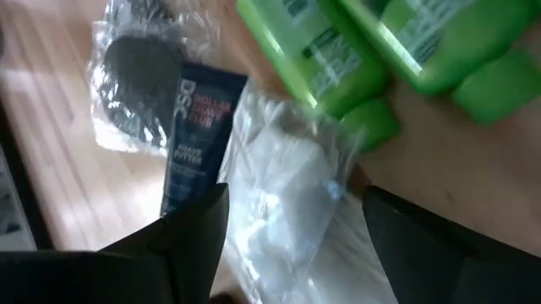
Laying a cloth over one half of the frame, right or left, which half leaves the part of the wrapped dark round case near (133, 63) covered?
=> left
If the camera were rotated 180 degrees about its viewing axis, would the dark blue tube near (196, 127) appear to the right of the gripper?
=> yes
